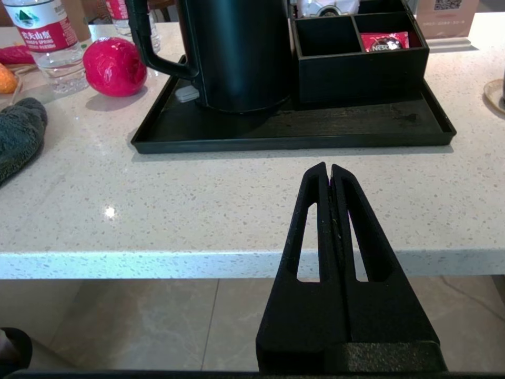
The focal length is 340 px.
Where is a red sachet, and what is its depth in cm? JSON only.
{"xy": [379, 41], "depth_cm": 46.6}
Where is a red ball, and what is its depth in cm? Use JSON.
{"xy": [115, 67], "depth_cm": 43.9}
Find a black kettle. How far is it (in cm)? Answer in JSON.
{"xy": [236, 67], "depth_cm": 39.7}
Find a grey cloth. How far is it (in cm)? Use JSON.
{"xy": [2, 136], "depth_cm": 37.3}
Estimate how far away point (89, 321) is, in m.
1.143
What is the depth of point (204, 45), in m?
0.382
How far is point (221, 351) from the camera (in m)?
1.058
